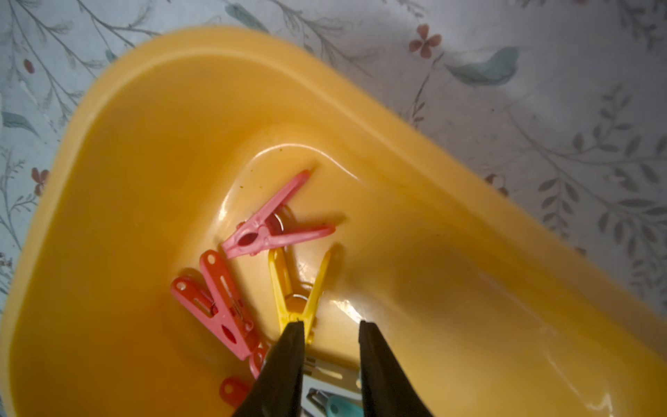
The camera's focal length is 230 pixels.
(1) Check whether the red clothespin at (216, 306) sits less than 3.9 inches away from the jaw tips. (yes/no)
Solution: Yes
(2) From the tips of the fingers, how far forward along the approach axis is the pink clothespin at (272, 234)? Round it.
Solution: About 0.03 metres
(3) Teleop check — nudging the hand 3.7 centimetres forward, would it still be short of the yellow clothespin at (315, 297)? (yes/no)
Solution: No
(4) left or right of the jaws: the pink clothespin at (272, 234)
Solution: Left
